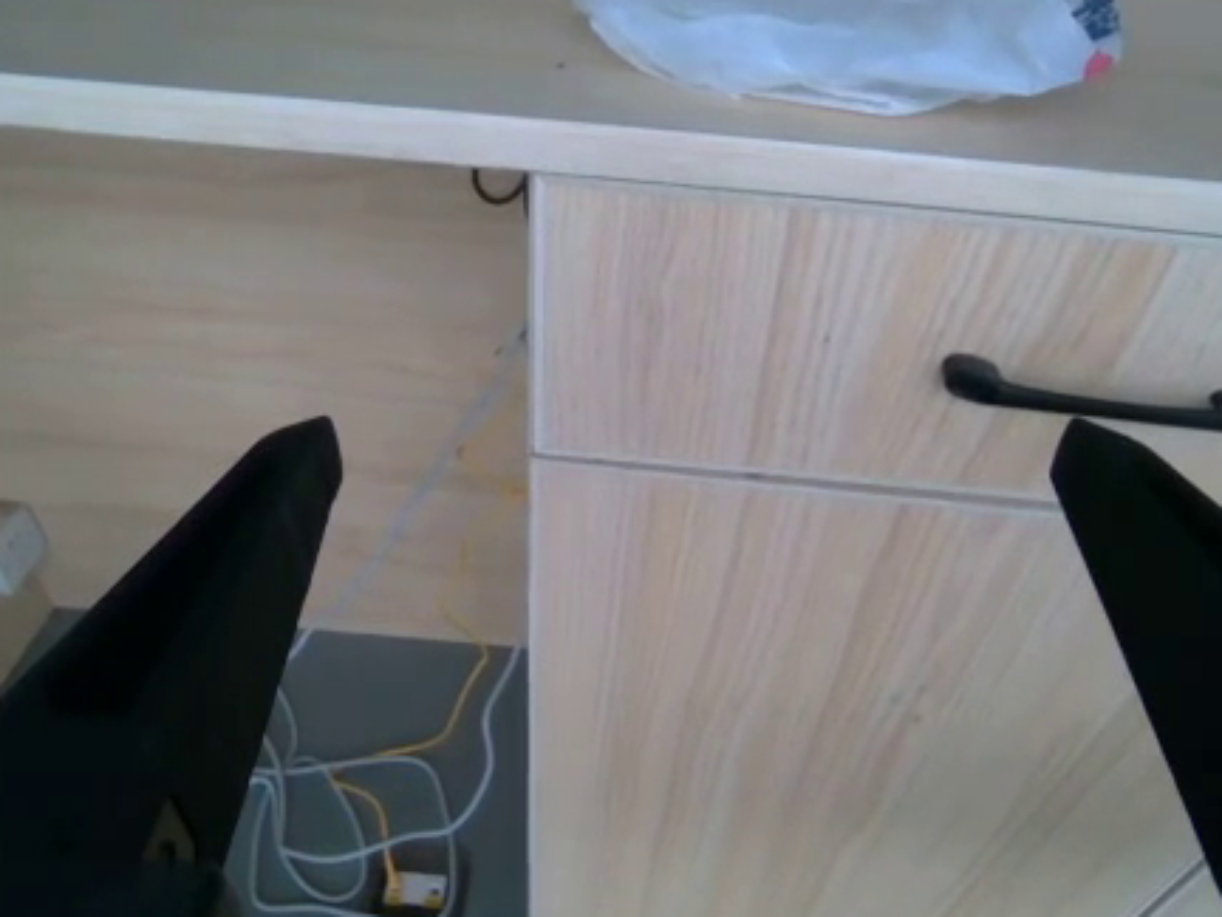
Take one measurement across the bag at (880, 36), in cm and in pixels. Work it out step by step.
True size ≈ 18.4 cm
Opposite edges: (603, 36), (1118, 36)
Size in pixels = 1118 - 603 = 515 px
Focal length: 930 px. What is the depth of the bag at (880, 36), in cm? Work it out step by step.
Distance from the camera = focal length · true size / size in pixels = 930 · 18.4 / 515 = 33.2 cm
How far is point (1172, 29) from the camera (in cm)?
41.4
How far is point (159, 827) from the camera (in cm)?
7.7
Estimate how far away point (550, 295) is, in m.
0.344
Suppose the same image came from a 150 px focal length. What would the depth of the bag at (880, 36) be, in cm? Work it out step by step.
Distance from the camera = focal length · true size / size in pixels = 150 · 18.4 / 515 = 5.4 cm
